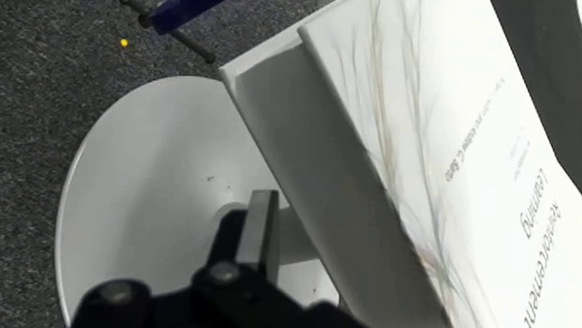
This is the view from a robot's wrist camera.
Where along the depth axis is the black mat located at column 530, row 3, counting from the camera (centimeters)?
52.0 centimeters
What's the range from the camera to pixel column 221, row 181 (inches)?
46.0 inches
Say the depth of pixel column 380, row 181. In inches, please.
7.0 inches
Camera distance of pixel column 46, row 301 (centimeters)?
87.9 centimeters
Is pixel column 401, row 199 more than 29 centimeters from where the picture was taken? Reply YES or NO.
NO
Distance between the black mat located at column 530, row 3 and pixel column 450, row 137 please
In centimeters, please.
36.0 centimeters
